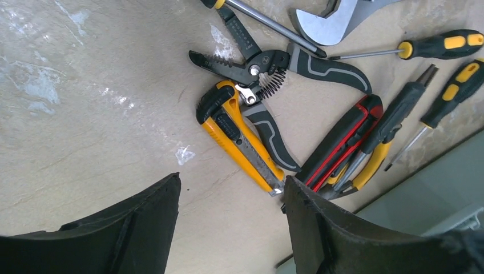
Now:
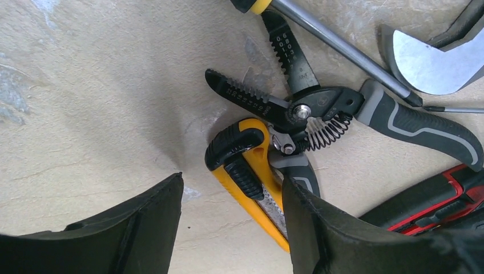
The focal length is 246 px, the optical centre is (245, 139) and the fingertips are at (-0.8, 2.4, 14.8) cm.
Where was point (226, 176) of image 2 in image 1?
[214, 125]
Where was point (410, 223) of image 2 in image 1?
[344, 145]
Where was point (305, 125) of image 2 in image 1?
[258, 80]
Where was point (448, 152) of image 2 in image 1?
[349, 83]
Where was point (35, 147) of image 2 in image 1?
[62, 134]
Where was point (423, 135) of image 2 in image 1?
[330, 74]
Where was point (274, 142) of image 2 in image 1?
[241, 96]
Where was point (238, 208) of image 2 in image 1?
[224, 161]
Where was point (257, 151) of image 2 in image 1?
[232, 102]
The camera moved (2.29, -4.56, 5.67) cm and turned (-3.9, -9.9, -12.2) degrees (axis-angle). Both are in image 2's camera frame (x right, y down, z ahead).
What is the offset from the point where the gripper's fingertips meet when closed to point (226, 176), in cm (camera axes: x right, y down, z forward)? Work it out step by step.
Same point in image 1: (214, 125)
Lens distortion: small
With the camera's turn undone = (214, 125) rotated by (3.9, 9.9, 12.2) degrees = (262, 107)
Parallax in y = 107 - 176 = -69 px
Pixels from centre = 107 - 139 = -32 px
Depth = (focal length × move down - pixels from centre × move ahead) / parallax = (246 × (-4.56) - (-32) × 5.67) / (-69) = (-1121.76 - (-181.44)) / (-69) = -940.32 / (-69) = 13.6 cm
Right of the camera = (x - centre x) × depth / focal length = (226 - 245) × 13.6 / 246 = -1.1 cm
Down from the camera = (y - centre y) × depth / focal length = (176 - 139) × 13.6 / 246 = 2.0 cm
From the fingertips = (right, down, depth) - fingertips = (-1.1, 2.0, 13.6) - (-0.8, 2.4, 14.8) = (-0.3, -0.4, -1.2) cm
Between the fingers? maybe
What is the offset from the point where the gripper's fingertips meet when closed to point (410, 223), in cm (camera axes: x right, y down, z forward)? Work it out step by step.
Same point in image 1: (344, 145)
Lens distortion: small
With the camera's turn undone = (344, 145) rotated by (3.9, 9.9, 12.2) degrees = (395, 156)
Parallax in y = 156 - 223 = -67 px
Pixels from centre = 156 - 139 = 17 px
Depth = (focal length × move down - pixels from centre × move ahead) / parallax = (246 × (-4.56) - 17 × 5.67) / (-67) = (-1121.76 - 96.39) / (-67) = -1218.15 / (-67) = 18.2 cm
Right of the camera = (x - centre x) × depth / focal length = (410 - 245) × 18.2 / 246 = 12.2 cm
Down from the camera = (y - centre y) × depth / focal length = (223 - 139) × 18.2 / 246 = 6.2 cm
From the fingertips = (right, down, depth) - fingertips = (12.2, 6.2, 18.2) - (-0.8, 2.4, 14.8) = (13.0, 3.8, 3.4) cm
Between the fingers? no
